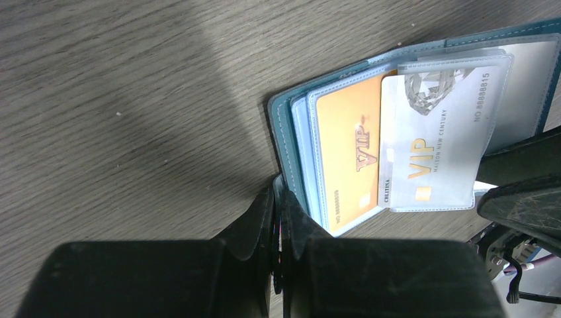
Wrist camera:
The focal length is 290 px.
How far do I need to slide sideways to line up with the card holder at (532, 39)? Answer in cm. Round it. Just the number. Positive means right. 12
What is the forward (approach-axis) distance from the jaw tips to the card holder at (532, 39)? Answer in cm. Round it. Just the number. 4
